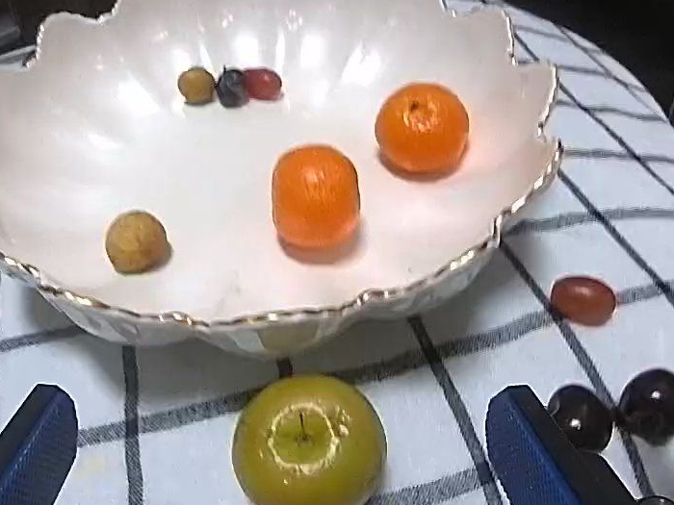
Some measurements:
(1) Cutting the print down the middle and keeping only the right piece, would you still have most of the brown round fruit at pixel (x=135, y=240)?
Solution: no
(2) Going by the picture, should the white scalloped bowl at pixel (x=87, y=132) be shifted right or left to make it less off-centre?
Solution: right
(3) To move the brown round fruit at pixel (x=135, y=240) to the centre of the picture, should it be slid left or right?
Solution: right
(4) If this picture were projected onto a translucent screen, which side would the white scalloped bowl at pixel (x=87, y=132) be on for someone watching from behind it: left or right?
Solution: right
